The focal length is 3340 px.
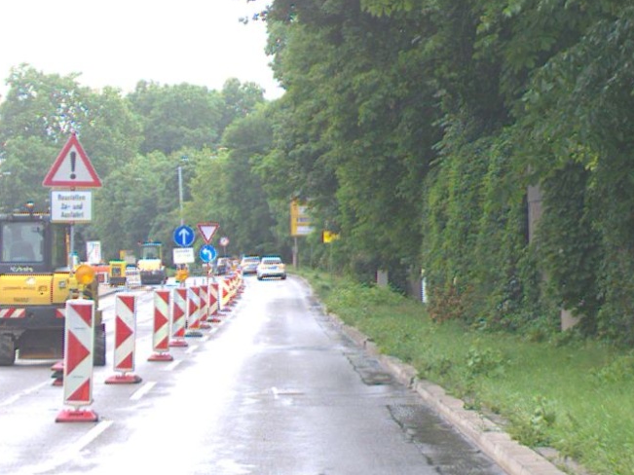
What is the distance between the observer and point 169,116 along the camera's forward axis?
4611 cm

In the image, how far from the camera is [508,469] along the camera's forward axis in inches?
1105

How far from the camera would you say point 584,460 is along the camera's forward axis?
85.1ft

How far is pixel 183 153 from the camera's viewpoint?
151 ft

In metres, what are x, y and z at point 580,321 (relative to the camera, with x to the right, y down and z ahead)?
(4.36, 1.38, 54.99)

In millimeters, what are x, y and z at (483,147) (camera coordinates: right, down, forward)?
(3887, -2085, 77972)

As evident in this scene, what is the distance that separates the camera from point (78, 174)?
46.0m

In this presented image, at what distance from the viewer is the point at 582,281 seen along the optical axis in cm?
5428

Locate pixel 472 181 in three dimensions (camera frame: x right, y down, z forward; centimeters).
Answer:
(364, -129, 7780)

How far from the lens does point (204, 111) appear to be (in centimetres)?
4614

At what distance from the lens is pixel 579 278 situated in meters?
54.3

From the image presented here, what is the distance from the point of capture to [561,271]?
62595 millimetres
